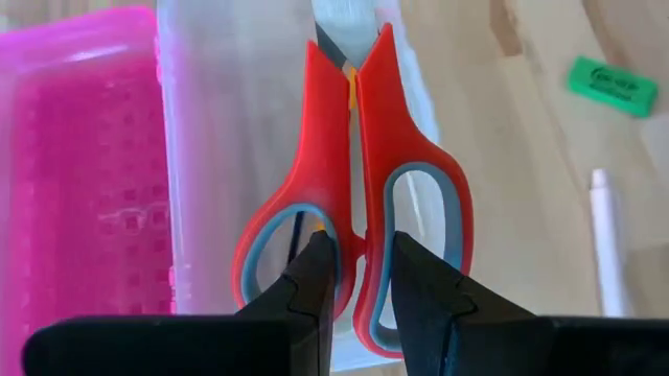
Point to the red-handled scissors, then give the depth in centimetres. Not visible? Then just say 'none'.
Answer:
[327, 157], 8.6 centimetres
